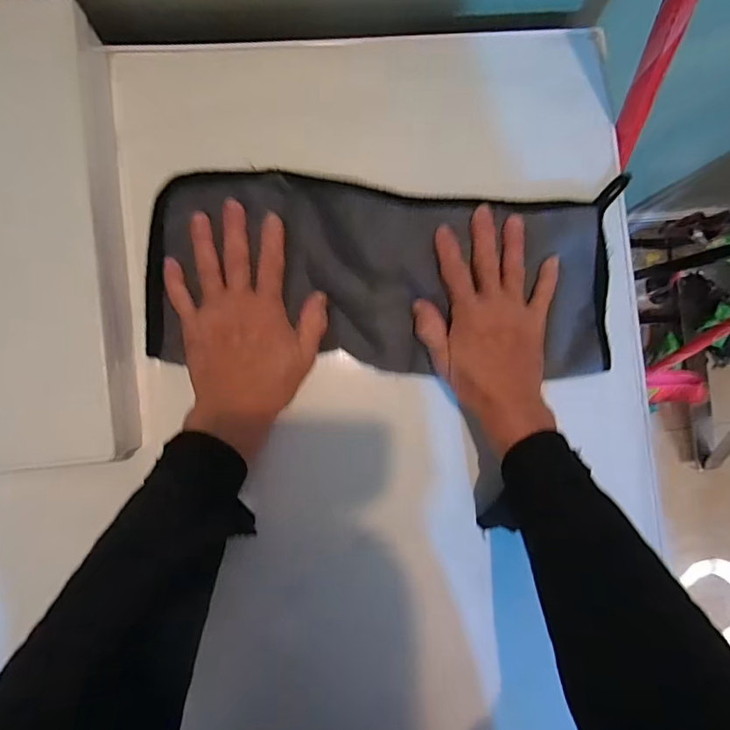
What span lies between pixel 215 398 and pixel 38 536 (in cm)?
16.9

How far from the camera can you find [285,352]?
34.9 centimetres

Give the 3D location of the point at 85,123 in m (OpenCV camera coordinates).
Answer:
(-0.183, -0.158, 0.321)

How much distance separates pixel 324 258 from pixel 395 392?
4.58 inches

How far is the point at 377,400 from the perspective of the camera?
0.383 metres

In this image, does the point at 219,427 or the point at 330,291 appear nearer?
the point at 219,427

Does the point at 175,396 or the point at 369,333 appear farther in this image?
the point at 175,396

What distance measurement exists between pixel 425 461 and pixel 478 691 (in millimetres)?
185

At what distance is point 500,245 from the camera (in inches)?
15.24

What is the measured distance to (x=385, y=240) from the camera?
0.371 metres

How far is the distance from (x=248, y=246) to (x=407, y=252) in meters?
0.120

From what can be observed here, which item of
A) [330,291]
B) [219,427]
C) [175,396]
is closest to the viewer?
[219,427]

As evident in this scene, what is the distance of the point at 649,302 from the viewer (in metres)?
1.201

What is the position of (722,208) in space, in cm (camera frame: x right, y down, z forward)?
(82.1, -35.9, 112.4)

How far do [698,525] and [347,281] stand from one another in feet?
4.228

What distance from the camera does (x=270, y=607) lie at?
363mm

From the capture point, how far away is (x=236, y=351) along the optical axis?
1.115 feet

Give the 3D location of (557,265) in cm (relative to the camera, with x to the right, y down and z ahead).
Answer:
(15.3, -7.9, 39.1)

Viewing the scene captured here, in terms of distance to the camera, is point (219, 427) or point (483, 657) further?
point (483, 657)

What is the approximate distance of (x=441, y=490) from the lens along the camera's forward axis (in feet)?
1.276

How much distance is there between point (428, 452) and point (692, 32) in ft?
2.167

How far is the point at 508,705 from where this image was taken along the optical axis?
1.271 feet

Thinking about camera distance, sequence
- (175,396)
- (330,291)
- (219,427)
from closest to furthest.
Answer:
(219,427) → (330,291) → (175,396)
